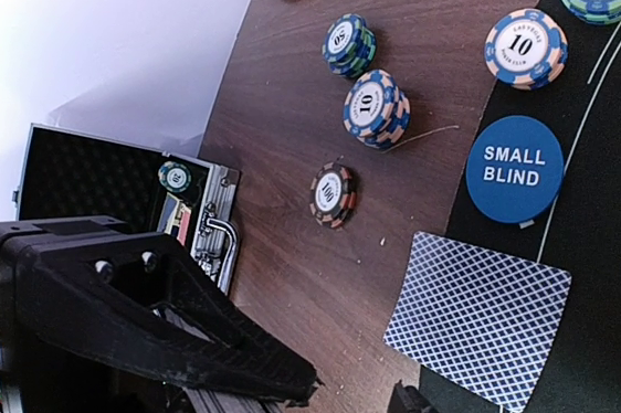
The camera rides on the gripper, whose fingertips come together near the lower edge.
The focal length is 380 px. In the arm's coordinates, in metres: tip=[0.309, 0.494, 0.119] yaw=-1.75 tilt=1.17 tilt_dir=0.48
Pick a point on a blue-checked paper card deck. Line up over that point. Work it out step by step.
Blue-checked paper card deck: pixel (477, 315)
Spot straight below the gripper: (298, 408)
Gap right in the image: about 0.003 m
Gap up in the image: about 0.027 m
Image right, in the arm's axes = (cos(yaw), sin(yaw)) = (cos(-1.75), sin(-1.75)) = (-0.178, -0.984)
Image up, in the arm's axes = (-sin(yaw), cos(yaw)) = (0.984, -0.178)
Move = gap right * image right + gap up * image up = 0.003 * (-0.178, -0.984) + 0.027 * (0.984, -0.178) = (0.026, -0.008) m
Target = tip + move = (0.309, 0.494) + (0.026, -0.008) = (0.335, 0.486) m
Length of the move = sqrt(0.026^2 + (-0.008)^2) = 0.027 m
Lined up before moving (within 0.02 m)? 0.027 >= 0.02, so no
